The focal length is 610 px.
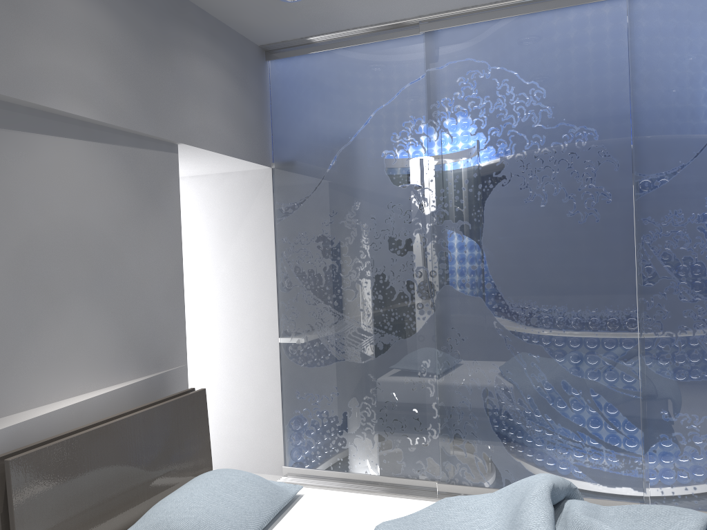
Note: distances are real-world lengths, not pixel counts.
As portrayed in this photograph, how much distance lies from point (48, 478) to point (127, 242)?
3.47ft

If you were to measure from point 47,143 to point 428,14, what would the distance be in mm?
2158

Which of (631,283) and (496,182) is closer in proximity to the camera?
(631,283)

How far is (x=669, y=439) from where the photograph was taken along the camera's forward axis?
3.09m

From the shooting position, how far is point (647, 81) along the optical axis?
3081mm

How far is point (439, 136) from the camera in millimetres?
3497

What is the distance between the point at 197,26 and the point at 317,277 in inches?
62.1

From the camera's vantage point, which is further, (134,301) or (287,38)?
(287,38)

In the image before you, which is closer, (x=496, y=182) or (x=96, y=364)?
(x=96, y=364)

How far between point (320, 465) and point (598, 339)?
1848mm

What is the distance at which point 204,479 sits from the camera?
2.30 m

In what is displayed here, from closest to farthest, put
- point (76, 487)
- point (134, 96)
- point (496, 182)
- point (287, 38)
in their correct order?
point (76, 487) < point (134, 96) < point (496, 182) < point (287, 38)

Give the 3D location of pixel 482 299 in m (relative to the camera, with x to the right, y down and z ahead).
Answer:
(0.72, 0.20, 3.43)

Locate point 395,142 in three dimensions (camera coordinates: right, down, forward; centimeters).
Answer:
(25, -72, 362)

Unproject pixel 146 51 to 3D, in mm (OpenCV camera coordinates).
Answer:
(-947, -975, 2794)

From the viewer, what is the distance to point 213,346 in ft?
13.6

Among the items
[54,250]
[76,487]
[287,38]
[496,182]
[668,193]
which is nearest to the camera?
[76,487]

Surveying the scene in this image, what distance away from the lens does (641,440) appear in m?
3.14

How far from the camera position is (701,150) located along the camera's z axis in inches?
118

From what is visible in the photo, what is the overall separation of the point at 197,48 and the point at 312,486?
8.60 feet

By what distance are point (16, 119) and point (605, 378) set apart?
2944mm

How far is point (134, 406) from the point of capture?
8.64 feet

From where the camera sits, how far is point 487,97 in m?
3.39
